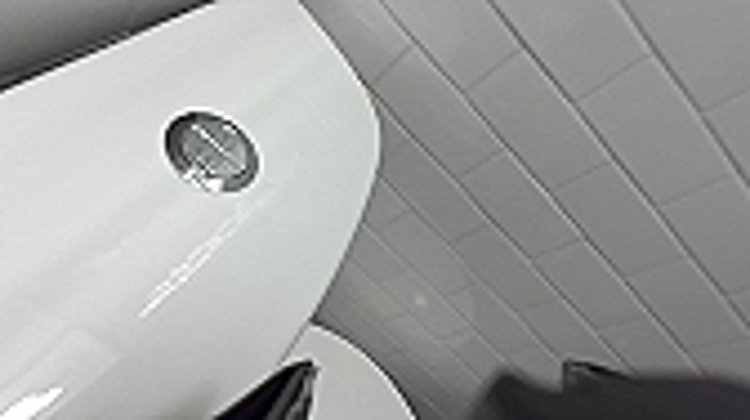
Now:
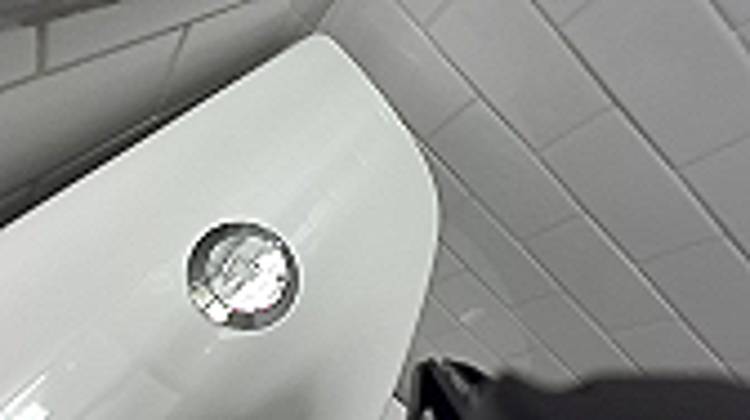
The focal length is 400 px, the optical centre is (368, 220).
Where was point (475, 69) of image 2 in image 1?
[410, 18]
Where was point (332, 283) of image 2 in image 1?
[287, 173]
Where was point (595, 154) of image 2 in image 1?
[511, 92]
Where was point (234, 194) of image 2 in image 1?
[201, 92]
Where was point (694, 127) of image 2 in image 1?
[583, 64]
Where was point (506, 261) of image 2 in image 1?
[444, 198]
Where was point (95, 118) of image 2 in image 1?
[78, 15]
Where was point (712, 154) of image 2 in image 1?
[598, 87]
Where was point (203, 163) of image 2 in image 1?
[173, 65]
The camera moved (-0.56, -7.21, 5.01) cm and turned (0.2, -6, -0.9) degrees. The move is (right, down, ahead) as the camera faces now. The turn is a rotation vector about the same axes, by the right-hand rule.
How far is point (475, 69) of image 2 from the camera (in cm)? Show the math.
Same point in image 1: (410, 18)
Lens distortion: small
With the camera's turn undone = (410, 18) rotated by (-0.2, 6, 0.9) degrees = (456, 17)
Shift in y = 17 - 69 = -52 px
Pixels from centre = 17 - 220 = -203 px
Depth = (focal length * move down - pixels from centre * move ahead) / shift = (400 * (-7.21) - (-203) * 5.01) / (-52) = (-2884 - (-1017.03)) / (-52) = -1866.97 / (-52) = 35.9 cm
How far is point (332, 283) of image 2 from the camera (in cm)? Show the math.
Same point in image 1: (287, 173)
Lens distortion: small
With the camera's turn undone = (287, 173) rotated by (-0.2, 6, 0.9) degrees = (331, 174)
Shift in y = 174 - 283 = -109 px
Pixels from centre = 174 - 220 = -46 px
Depth = (focal length * move down - pixels from centre * move ahead) / shift = (400 * (-7.21) - (-46) * 5.01) / (-109) = (-2884 - (-230.46)) / (-109) = -2653.54 / (-109) = 24.3 cm
